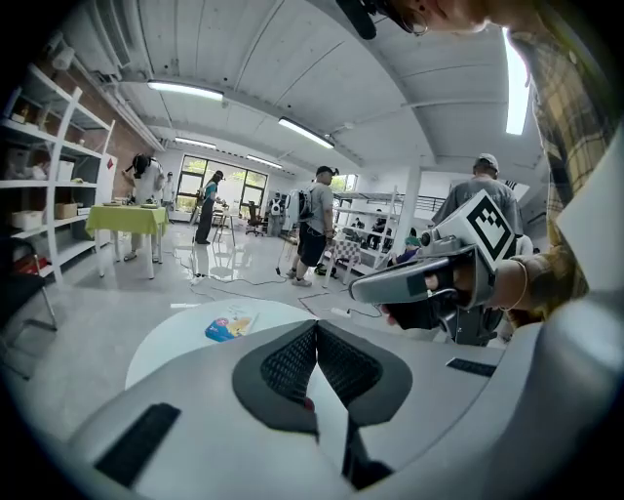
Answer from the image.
[INFO] the surface at (x=252, y=296) depth from viewpoint: 155cm
[INFO] point-to-point distance the surface at (x=357, y=307)–the surface at (x=331, y=281): 76cm
[INFO] the surface at (x=357, y=307) distance from viewpoint: 185cm
[INFO] depth reading for the surface at (x=331, y=281): 252cm
[INFO] the surface at (x=308, y=251) vs the surface at (x=249, y=146) farther: the surface at (x=249, y=146)
[INFO] Euclidean the surface at (x=308, y=251)–the surface at (x=249, y=146): 373cm
[INFO] depth at the surface at (x=268, y=127): 272cm
